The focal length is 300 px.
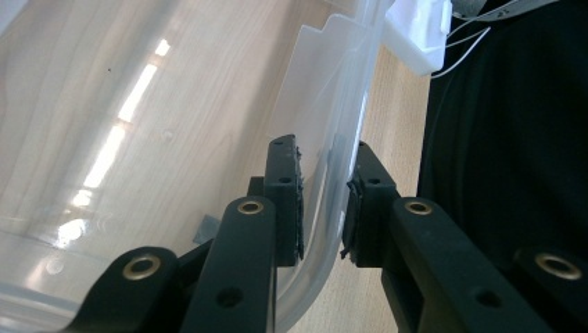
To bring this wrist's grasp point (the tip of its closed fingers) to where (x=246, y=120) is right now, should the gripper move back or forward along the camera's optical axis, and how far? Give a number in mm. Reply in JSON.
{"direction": "forward", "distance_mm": 72}

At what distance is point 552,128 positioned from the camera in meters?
0.193

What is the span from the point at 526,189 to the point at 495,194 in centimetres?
1.7

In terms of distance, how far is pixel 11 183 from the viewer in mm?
147

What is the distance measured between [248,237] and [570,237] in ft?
0.672

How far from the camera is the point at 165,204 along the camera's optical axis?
159mm

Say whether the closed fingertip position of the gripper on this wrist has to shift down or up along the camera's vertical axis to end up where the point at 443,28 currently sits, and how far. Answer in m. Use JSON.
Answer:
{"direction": "up", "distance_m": 0.069}

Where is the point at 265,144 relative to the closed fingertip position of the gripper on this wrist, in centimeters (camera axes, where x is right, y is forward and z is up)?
(-2.7, 7.0, 1.5)

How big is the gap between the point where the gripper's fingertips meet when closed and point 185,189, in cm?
8.7

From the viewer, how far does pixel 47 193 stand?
149mm

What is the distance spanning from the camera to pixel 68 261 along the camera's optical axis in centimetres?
14.3

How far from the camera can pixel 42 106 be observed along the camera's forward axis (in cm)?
16.1

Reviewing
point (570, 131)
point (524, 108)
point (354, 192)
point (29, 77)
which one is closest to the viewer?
point (354, 192)

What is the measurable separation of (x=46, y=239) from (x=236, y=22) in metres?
0.166

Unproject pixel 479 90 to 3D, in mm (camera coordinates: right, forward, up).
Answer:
(148, 240, 61)

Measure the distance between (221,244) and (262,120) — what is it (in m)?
0.133

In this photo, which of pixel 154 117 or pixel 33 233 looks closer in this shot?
pixel 33 233

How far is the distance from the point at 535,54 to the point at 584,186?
10.9 centimetres

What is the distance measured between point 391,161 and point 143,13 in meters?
0.186

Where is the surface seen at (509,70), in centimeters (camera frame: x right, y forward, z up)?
(16.8, 23.2, 7.5)

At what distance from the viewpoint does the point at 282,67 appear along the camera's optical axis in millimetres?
202

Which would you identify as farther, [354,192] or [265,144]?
[265,144]

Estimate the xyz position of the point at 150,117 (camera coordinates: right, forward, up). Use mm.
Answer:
(-82, 172, 28)

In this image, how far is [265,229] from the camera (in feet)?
0.220

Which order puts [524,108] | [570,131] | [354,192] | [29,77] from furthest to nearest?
[524,108]
[570,131]
[29,77]
[354,192]

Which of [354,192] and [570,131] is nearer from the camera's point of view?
[354,192]

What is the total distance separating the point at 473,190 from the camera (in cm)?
21.3
